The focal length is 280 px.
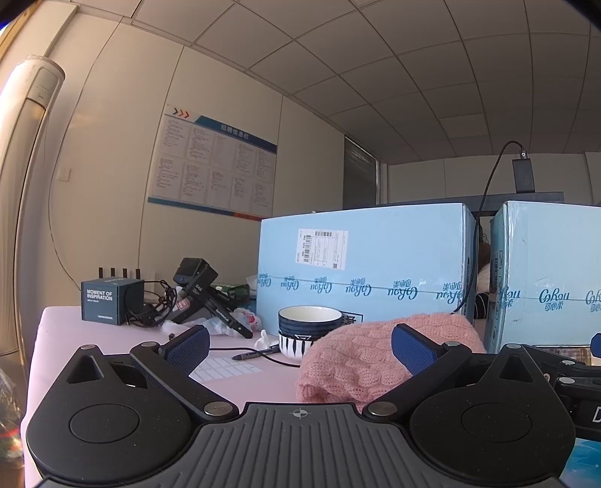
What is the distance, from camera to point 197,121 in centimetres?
194.9

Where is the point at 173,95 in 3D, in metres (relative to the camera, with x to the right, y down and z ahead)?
(-1.012, -1.287, 1.761)

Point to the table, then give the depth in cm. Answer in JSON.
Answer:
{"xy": [75, 338], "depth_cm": 39.4}

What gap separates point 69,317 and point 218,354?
0.427 metres

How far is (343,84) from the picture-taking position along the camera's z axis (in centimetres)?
238.4

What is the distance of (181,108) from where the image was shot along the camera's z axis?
1.826 m

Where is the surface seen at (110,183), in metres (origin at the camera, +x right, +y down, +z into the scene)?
(-1.265, -0.498, 1.490)

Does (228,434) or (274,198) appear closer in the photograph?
(228,434)

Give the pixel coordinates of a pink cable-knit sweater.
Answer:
(360, 356)

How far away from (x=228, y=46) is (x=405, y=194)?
3346 millimetres

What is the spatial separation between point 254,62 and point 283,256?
2.317 metres

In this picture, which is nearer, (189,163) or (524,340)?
(524,340)

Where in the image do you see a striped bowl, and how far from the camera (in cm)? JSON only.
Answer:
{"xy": [308, 330], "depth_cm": 44.1}

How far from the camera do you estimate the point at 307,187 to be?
2.955 meters

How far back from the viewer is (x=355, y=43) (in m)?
1.751

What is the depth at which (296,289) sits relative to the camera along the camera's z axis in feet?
1.972

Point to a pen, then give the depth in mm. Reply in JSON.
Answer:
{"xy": [252, 355], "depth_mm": 462}

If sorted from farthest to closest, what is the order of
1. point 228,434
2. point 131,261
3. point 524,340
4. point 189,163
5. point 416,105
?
point 416,105 → point 189,163 → point 131,261 → point 524,340 → point 228,434

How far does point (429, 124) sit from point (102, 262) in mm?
3588

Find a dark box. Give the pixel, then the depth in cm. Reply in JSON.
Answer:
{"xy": [109, 300], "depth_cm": 53.4}

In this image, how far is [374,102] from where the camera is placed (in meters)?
2.635

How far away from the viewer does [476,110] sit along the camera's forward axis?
2340mm
